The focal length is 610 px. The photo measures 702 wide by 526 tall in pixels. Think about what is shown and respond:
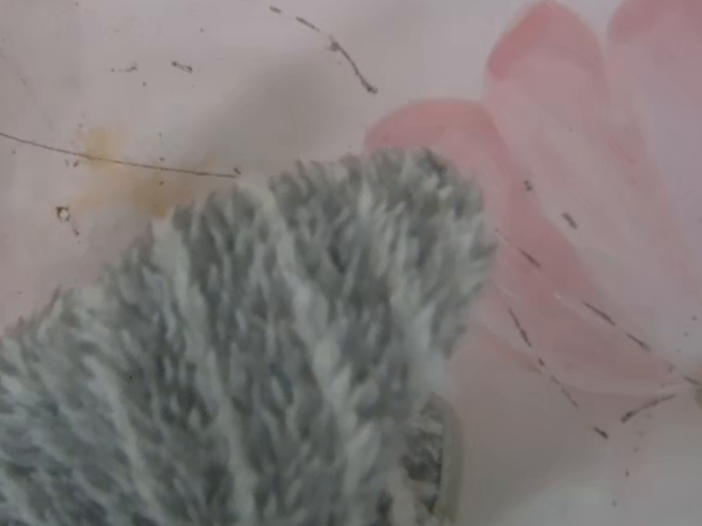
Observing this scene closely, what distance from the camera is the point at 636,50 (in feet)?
0.56

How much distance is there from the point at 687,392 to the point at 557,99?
76 millimetres

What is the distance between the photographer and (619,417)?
0.17 meters

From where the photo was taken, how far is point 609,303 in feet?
0.57

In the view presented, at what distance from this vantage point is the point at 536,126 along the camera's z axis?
16.9cm

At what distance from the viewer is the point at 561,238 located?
0.559 feet

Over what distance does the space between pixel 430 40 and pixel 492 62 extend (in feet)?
0.06

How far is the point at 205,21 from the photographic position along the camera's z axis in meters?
0.16

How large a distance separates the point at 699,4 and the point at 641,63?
22 mm

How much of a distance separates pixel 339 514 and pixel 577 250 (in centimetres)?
11.0

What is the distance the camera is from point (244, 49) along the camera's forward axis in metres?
0.16

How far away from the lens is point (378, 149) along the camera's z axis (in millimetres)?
164

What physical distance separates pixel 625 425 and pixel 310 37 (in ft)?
0.41

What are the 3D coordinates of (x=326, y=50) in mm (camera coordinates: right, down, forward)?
(-7, -55, 163)

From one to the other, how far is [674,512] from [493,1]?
12.9 cm

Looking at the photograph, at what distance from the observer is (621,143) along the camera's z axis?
171mm

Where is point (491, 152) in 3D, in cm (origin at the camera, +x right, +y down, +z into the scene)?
(3.5, -2.8, 16.7)

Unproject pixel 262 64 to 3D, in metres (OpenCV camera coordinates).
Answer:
(-0.025, -0.051, 0.161)
